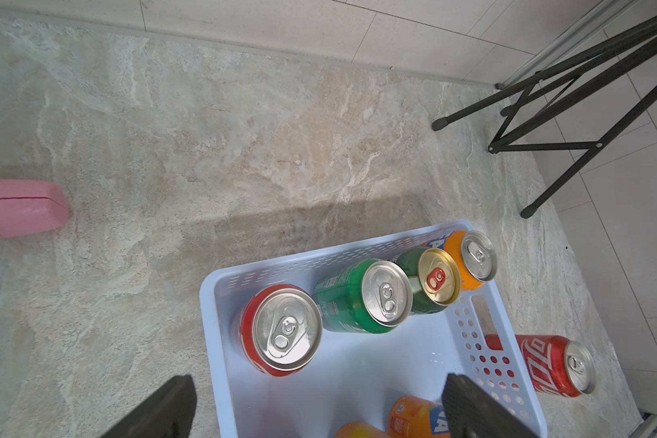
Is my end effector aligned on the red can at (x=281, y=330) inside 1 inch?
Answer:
No.
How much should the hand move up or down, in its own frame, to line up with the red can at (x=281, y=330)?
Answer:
5.8 centimeters down.
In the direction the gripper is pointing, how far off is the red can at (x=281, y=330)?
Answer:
7.9 centimeters.
